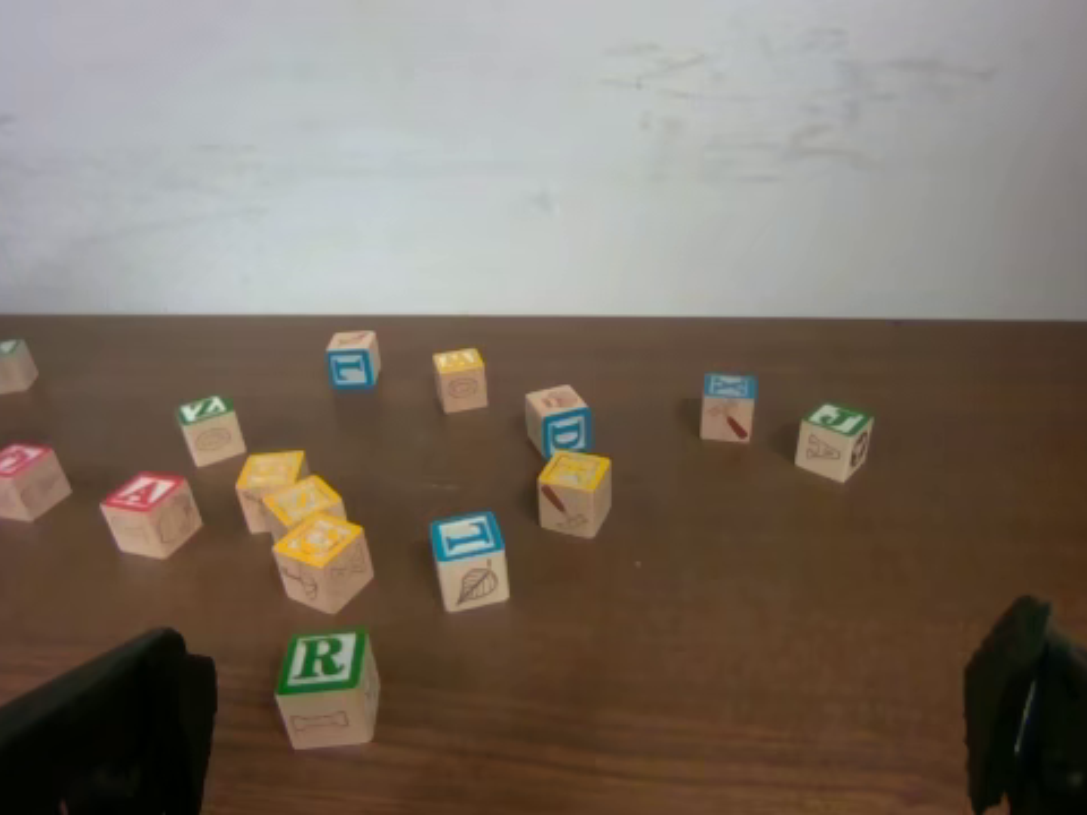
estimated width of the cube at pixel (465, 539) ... 29 mm
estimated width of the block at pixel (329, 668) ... 38 mm
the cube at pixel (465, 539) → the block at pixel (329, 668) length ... 83 mm
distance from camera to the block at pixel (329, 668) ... 274 mm
